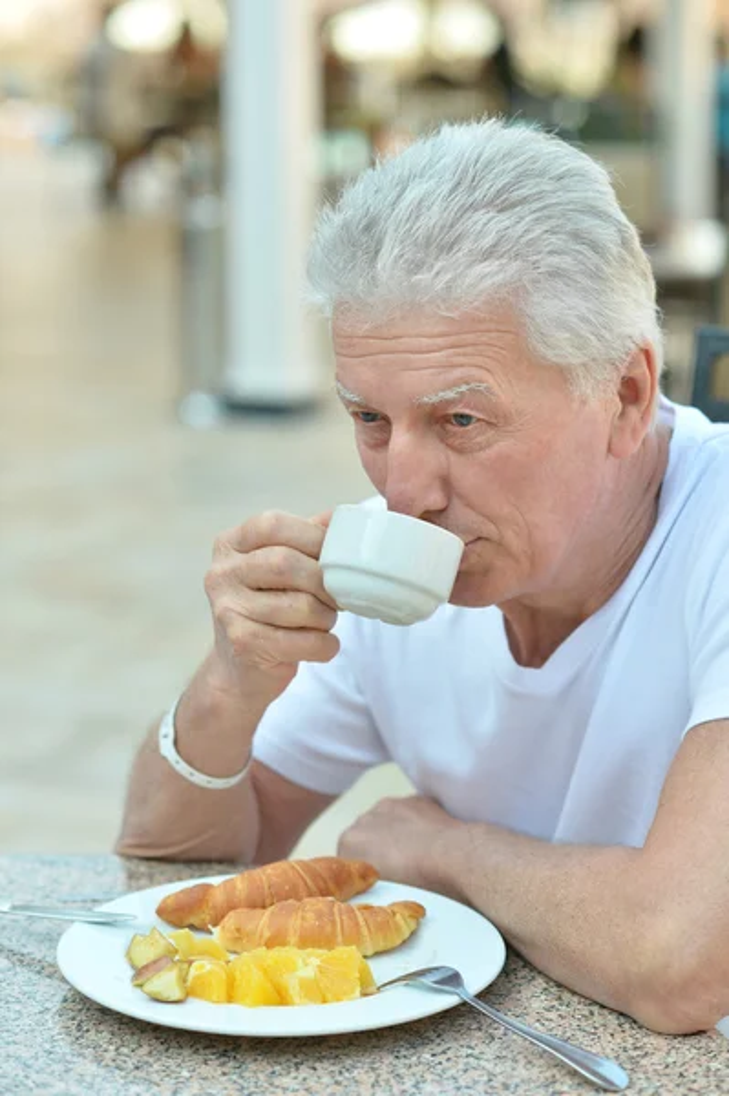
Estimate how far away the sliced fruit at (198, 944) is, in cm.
151.9
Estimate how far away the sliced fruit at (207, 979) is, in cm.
146.0
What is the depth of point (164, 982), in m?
1.460
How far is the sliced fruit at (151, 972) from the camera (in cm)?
147.5
